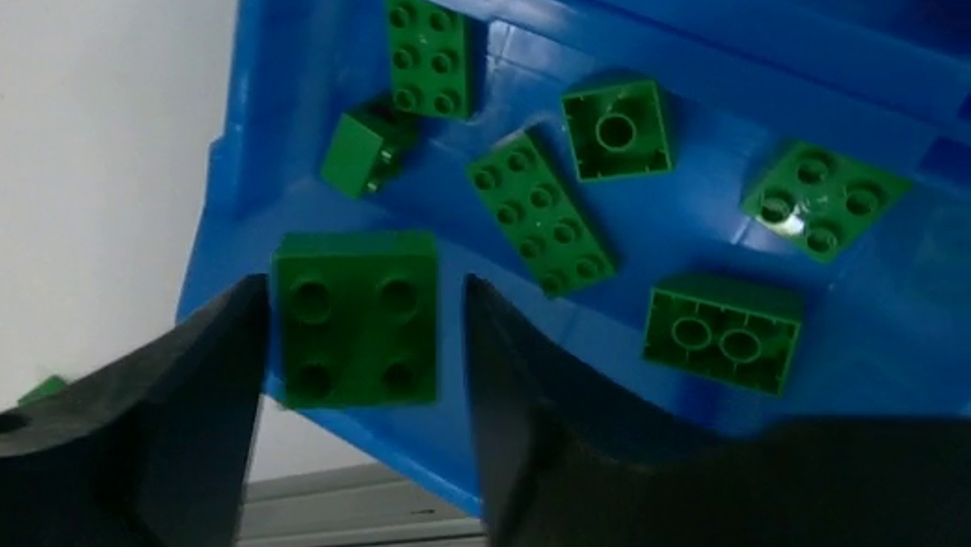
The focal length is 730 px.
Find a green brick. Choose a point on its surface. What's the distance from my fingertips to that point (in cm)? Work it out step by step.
Where the fingertips would meet: at (363, 295), depth ≈ 14.9 cm
Green brick: at (358, 294), depth ≈ 13.4 cm
Ahead = object depth - fingertip depth = 13.4 - 14.9 = -1.5 cm
Right of the fingertips ≈ 0.0 cm
Down from the fingertips ≈ -0.2 cm
Distance = √(ahead² + right² + down²) = √((-1.5)² + 0.0² + (-0.2)²) = 1.5 cm
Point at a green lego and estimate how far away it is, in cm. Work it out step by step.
Position in the image: (815, 198)
Opposite edges: (775, 162), (869, 225)
Size in pixels = √((869 - 775)² + (225 - 162)²) = 113 px
Physical size ≈ 3.2 cm
Depth = focal length × physical size / size in pixels = 730 × 3.2 / 113 = 20.7 cm
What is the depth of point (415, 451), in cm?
22.0
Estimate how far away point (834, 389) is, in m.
0.23
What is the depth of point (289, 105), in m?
0.29
